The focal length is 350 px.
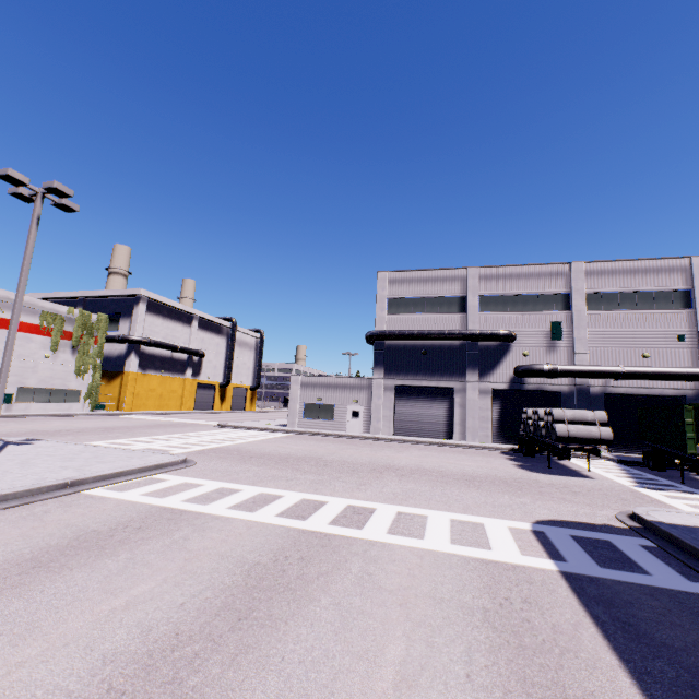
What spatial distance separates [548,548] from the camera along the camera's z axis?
7566 millimetres

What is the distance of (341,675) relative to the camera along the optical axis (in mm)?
3736

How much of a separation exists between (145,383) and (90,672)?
49.9 m

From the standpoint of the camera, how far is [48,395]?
35.3 metres

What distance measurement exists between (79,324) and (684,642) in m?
47.6

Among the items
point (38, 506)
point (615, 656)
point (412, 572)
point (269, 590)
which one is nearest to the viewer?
point (615, 656)

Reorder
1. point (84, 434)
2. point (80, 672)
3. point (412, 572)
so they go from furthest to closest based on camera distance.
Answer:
point (84, 434) → point (412, 572) → point (80, 672)

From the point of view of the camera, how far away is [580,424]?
16.9 meters

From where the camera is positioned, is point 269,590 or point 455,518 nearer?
point 269,590

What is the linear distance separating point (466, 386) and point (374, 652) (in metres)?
26.8

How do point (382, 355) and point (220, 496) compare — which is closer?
point (220, 496)

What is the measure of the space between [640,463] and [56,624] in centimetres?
2799

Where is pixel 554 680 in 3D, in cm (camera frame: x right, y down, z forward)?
(224, 363, 383)

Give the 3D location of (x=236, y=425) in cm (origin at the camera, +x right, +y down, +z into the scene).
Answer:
(-1027, 690, 3175)

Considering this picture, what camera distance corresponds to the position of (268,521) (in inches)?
326

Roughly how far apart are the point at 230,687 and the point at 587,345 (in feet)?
102

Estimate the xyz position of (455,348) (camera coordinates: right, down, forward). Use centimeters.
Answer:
(916, -5, 3008)

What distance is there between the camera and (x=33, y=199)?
44.3 ft

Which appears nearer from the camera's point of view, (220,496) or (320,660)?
(320,660)

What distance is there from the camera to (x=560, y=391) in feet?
90.0

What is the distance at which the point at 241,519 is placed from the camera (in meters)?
8.33

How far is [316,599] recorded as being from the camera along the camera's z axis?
16.9ft

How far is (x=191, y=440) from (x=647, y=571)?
21767 millimetres
